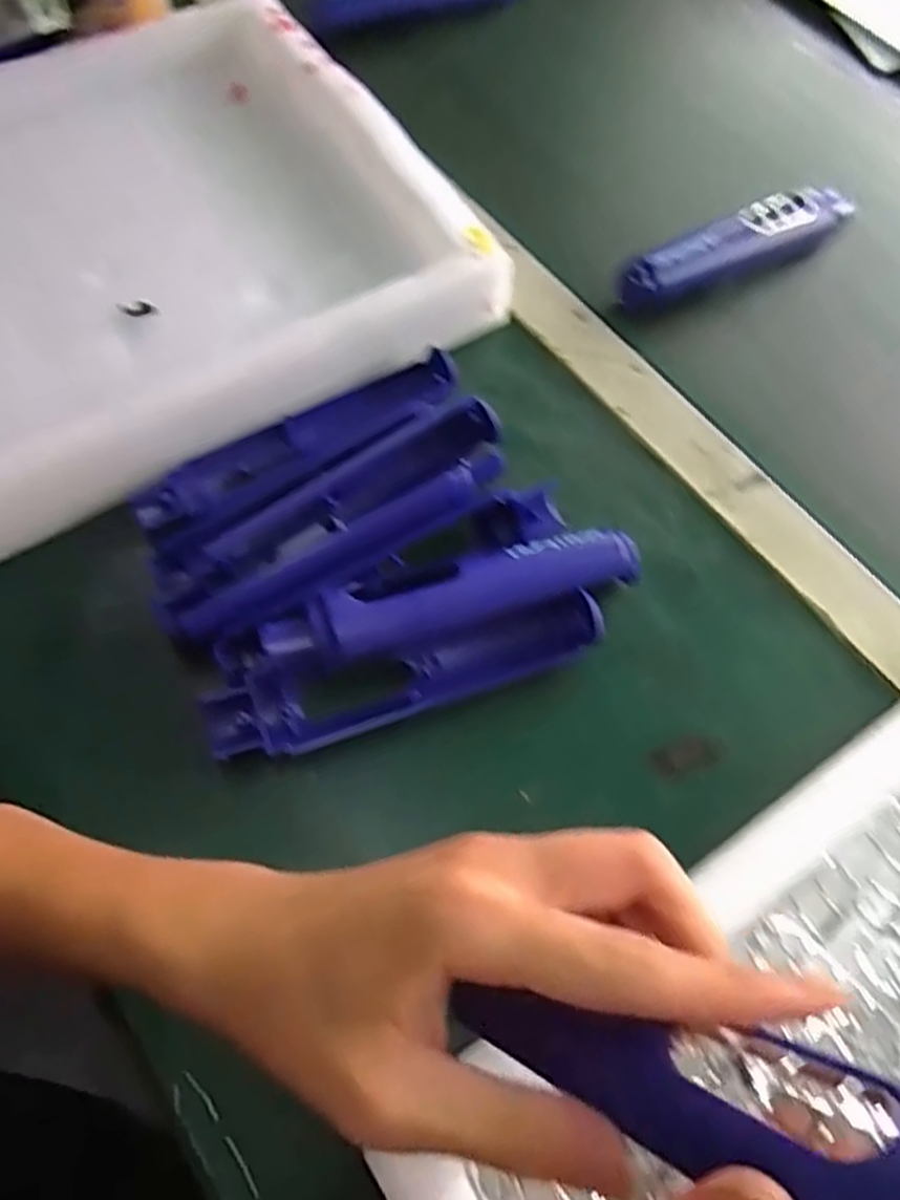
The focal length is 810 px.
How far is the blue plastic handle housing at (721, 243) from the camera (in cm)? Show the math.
Edges: (616, 293), (853, 203)
Physical size: about 15.1 cm
Apparent size = sqrt((853 - 616)^2 + (293 - 203)^2) = 254 px
Distance from the camera = focal length * physical size / apparent size = 810 * 15.1 / 254 = 48.2 cm
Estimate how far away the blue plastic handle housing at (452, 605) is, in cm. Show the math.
Edges: (311, 635), (638, 555)
Physical size: about 15.1 cm
Apparent size = sqrt((638 - 311)^2 + (635 - 555)^2) = 337 px
Distance from the camera = focal length * physical size / apparent size = 810 * 15.1 / 337 = 36.3 cm
